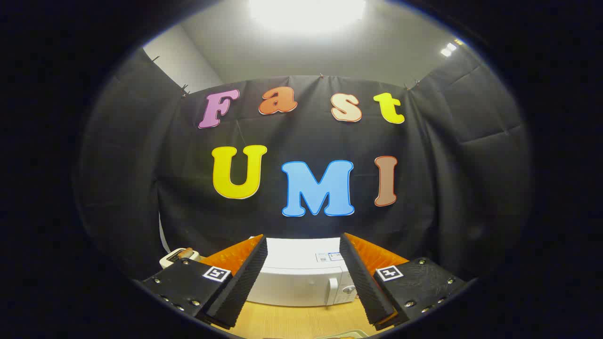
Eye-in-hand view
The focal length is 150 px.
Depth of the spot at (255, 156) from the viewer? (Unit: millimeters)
717 mm
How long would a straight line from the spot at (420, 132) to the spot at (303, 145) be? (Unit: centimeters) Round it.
76 cm
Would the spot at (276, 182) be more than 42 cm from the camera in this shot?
yes
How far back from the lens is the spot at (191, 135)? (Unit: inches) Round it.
28 in
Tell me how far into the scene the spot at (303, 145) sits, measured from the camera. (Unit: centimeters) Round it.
73 cm
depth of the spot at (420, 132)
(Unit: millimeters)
741 mm
